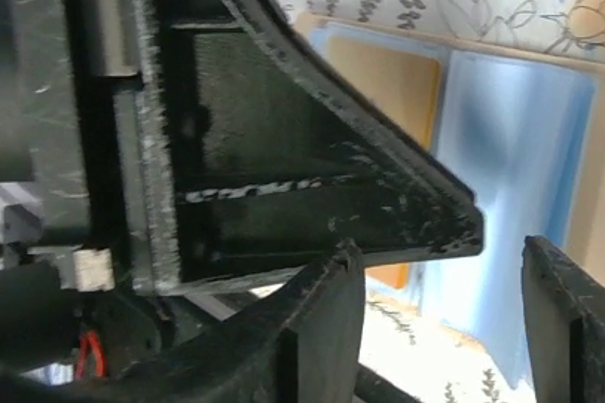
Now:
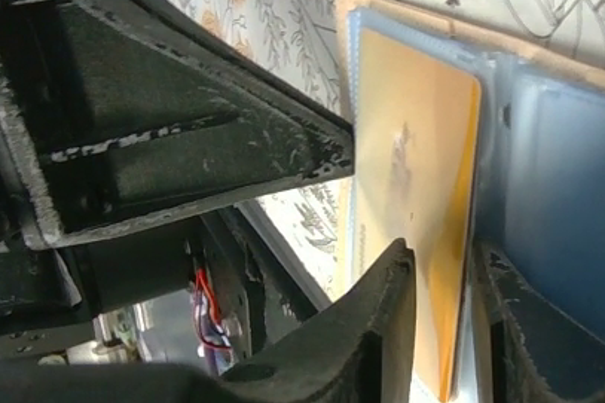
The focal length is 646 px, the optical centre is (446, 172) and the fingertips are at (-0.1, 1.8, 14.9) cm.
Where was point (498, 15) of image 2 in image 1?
[441, 35]
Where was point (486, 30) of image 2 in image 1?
[435, 39]
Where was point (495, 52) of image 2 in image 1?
[447, 47]
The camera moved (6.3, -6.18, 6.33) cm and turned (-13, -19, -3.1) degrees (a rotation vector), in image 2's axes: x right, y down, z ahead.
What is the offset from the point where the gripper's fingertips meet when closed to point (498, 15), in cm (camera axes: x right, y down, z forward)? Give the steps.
Match in image 1: (441, 35)
Lens distortion: small
Corrected for the turn = (441, 35) rotated by (13, 19, 3.1) degrees = (686, -138)
Shift in x = 686 - 498 = 188 px
Pixels from centre = 686 - 446 = 240 px
Depth = (focal length * move right - pixels from centre * move ahead) / shift = (646 * 6.3 - 240 * 6.33) / 188 = (4069.8 - 1519.2) / 188 = 2550.6 / 188 = 13.6 cm
Right of the camera = (x - centre x) * depth / focal length = (498 - 446) * 13.6 / 646 = 1.1 cm
Down from the camera = (y - centre y) * depth / focal length = (15 - 172) * 13.6 / 646 = -3.3 cm
Offset = (right, down, depth) - fingertips = (1.1, -3.3, 13.6) - (-0.1, 1.8, 14.9) = (1.2, -5.1, -1.3) cm
Is that point where the fingertips would close? no
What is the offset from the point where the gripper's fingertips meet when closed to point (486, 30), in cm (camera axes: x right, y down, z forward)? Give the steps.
Match in image 1: (435, 39)
Lens distortion: small
Corrected for the turn = (435, 39) rotated by (13, 19, 3.1) degrees = (678, -132)
Shift in x = 678 - 486 = 192 px
Pixels from centre = 678 - 446 = 232 px
Depth = (focal length * move right - pixels from centre * move ahead) / shift = (646 * 6.3 - 232 * 6.33) / 192 = (4069.8 - 1468.56) / 192 = 2601.24 / 192 = 13.5 cm
Right of the camera = (x - centre x) * depth / focal length = (486 - 446) * 13.5 / 646 = 0.8 cm
Down from the camera = (y - centre y) * depth / focal length = (30 - 172) * 13.5 / 646 = -3.0 cm
Offset = (right, down, depth) - fingertips = (0.8, -3.0, 13.5) - (-0.1, 1.8, 14.9) = (0.9, -4.8, -1.4) cm
Is that point where the fingertips would close? no
